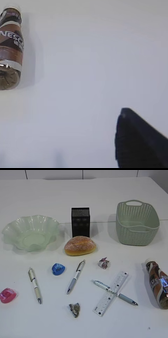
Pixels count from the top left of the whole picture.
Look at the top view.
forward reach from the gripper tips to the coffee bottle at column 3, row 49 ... 23.5cm
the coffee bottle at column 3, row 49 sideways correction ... left by 6.8cm
